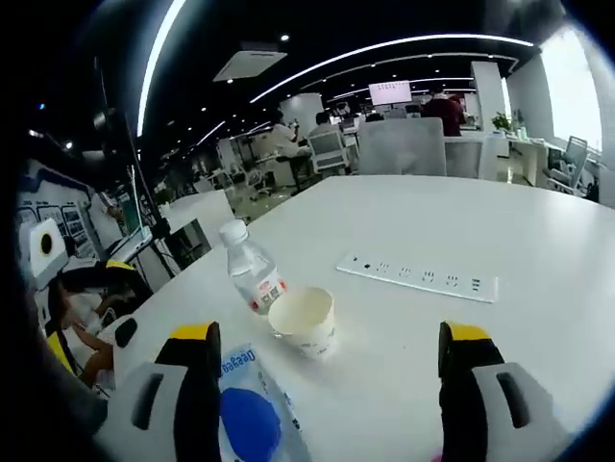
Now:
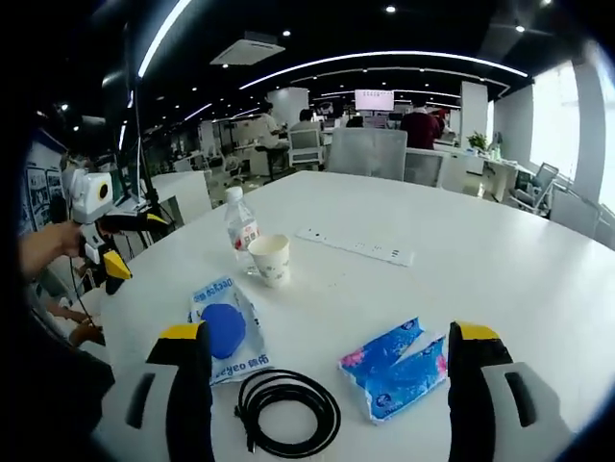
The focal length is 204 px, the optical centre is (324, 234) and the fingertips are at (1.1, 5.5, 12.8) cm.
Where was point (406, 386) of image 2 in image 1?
out of view
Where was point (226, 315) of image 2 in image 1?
[250, 407]
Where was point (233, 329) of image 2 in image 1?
[263, 429]
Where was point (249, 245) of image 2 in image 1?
[270, 311]
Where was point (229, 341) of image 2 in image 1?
[258, 447]
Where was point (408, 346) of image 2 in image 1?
out of view
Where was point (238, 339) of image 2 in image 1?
[272, 444]
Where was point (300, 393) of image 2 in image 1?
out of view
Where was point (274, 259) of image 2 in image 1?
[313, 335]
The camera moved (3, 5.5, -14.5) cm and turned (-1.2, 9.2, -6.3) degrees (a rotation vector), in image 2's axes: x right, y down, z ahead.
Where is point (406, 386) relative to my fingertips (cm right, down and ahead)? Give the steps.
Match in image 1: out of view, so can't triangulate
Depth ≈ 17.3 cm
Right of the camera ≈ 9.5 cm
Down from the camera ≈ 17.6 cm
From the fingertips = (right, down, depth) - fingertips = (9.5, 17.6, 17.3) - (1.1, 5.5, 12.8) = (8.4, 12.1, 4.5) cm
Between the fingers? no
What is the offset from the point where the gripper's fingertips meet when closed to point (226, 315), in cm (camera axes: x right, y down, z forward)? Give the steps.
Match in image 1: (250, 407)
Lens distortion: too large to triangulate
Depth ≈ 29.7 cm
Right of the camera ≈ -16.7 cm
Down from the camera ≈ 13.7 cm
From the fingertips = (right, down, depth) - fingertips = (-16.7, 13.7, 29.7) - (1.1, 5.5, 12.8) = (-17.8, 8.2, 16.9) cm
Between the fingers? no
